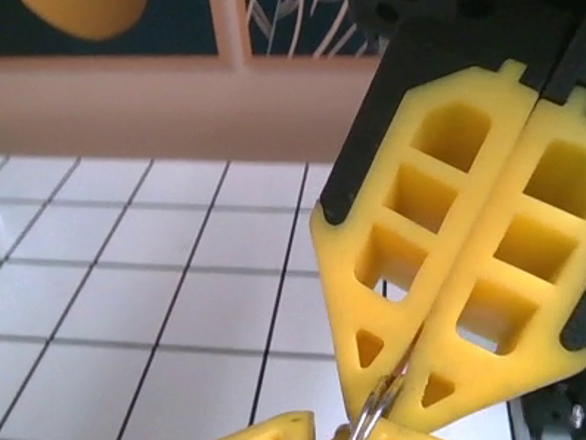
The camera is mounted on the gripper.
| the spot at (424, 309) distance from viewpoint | 9.5 centimeters |
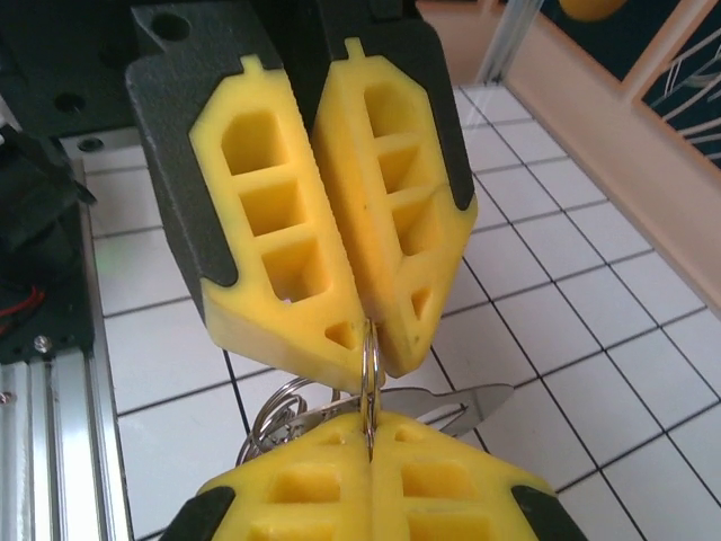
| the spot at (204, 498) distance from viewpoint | 6.2 centimeters |
